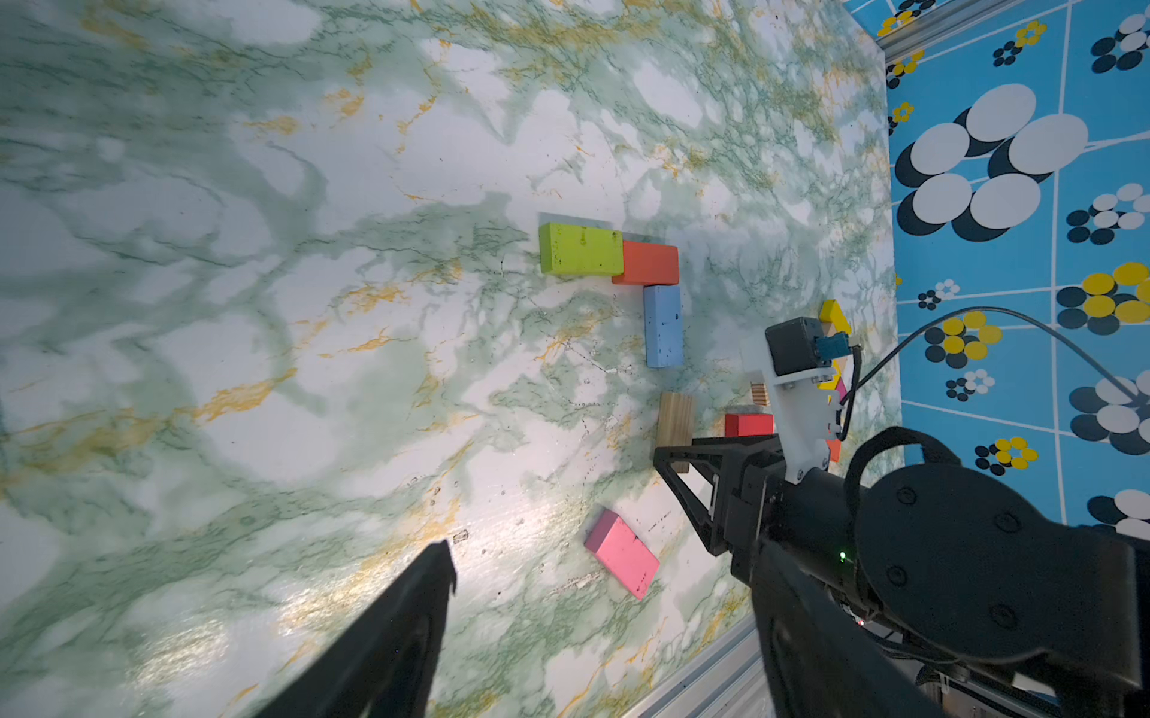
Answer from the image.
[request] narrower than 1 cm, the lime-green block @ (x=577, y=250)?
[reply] no
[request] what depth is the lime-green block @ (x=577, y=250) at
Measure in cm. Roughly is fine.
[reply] 27 cm
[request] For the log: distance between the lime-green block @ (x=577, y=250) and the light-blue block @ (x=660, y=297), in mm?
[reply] 84 mm
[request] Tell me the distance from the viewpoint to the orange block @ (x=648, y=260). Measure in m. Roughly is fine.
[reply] 0.31 m
